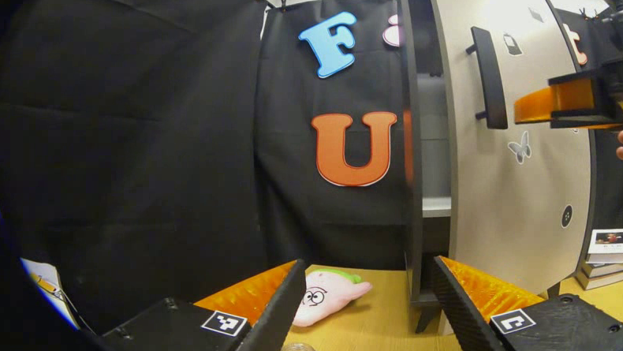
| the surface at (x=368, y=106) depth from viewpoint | 0.847 metres |
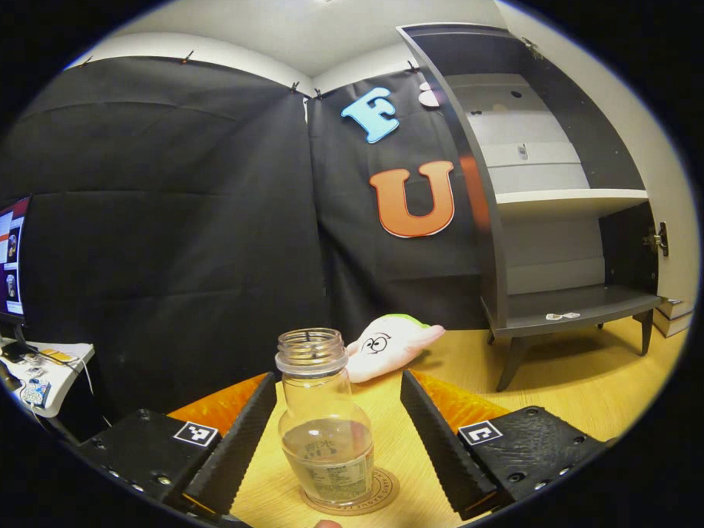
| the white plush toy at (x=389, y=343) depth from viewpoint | 0.452 metres |
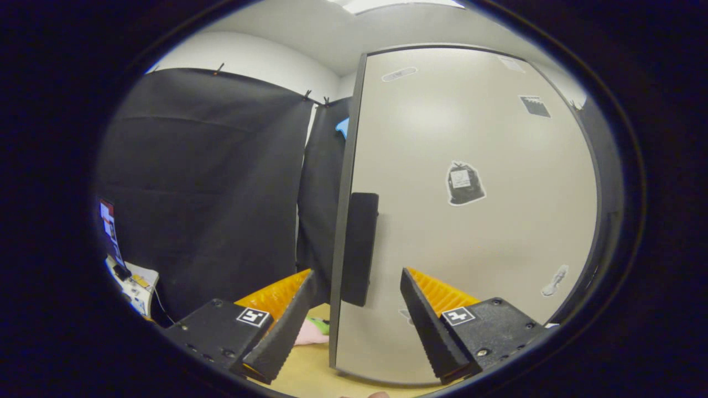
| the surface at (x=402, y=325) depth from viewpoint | 0.168 metres |
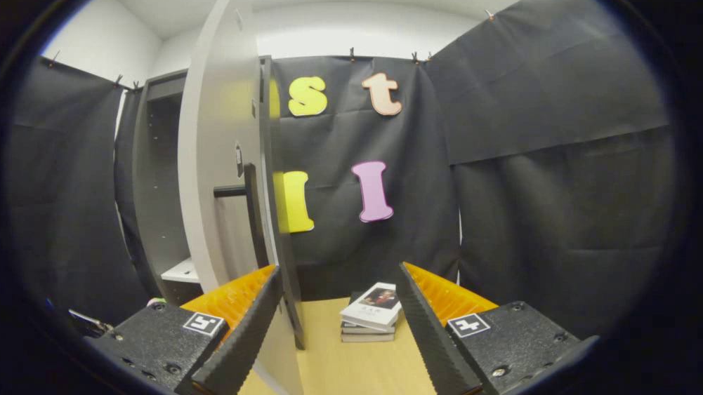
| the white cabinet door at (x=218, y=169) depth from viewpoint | 0.167 metres |
